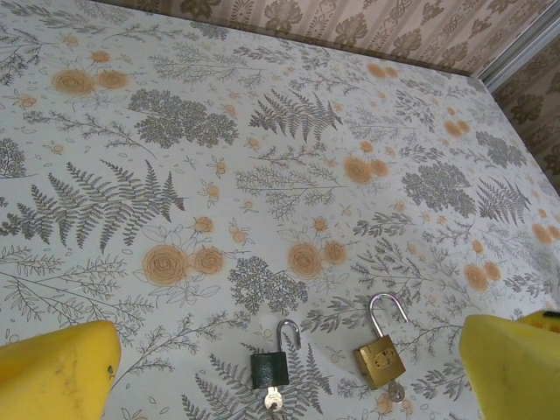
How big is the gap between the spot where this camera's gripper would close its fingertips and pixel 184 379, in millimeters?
230

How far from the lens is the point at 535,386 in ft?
0.219

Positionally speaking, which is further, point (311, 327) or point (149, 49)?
point (149, 49)

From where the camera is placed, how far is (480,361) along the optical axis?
0.085 metres

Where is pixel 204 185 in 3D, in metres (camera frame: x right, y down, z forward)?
(-0.087, -0.028, 0.378)

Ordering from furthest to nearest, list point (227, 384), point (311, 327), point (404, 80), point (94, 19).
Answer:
point (404, 80)
point (94, 19)
point (311, 327)
point (227, 384)

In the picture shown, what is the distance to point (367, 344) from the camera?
358 mm

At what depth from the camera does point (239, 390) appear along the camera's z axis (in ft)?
0.956

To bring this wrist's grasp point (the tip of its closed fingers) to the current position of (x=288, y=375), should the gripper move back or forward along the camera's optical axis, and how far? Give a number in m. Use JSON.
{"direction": "forward", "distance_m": 0.209}

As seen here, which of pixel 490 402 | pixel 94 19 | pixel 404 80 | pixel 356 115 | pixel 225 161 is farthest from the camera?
pixel 404 80

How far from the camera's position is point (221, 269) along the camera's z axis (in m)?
0.338

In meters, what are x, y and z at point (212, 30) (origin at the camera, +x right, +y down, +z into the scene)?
(-0.108, -0.276, 0.518)

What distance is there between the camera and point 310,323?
0.345 m

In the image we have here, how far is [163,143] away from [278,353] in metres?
0.255

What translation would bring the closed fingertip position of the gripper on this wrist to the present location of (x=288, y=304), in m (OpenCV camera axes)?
(0.004, 0.062, 0.253)

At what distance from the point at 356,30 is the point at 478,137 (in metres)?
0.313

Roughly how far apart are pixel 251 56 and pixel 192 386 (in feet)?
1.487

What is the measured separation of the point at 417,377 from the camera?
0.360 meters

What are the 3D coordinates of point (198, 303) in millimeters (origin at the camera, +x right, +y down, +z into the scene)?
(-78, 86, 314)

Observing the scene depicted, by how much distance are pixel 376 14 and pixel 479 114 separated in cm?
30.6

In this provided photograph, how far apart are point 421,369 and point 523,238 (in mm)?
335

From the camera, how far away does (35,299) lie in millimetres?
269

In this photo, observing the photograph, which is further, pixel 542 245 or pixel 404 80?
pixel 404 80

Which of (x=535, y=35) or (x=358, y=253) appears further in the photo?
(x=535, y=35)

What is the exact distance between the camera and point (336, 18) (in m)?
0.601

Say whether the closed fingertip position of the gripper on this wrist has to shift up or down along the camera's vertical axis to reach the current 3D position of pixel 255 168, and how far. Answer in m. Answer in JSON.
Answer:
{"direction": "up", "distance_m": 0.086}

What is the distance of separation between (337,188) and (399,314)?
0.566 feet
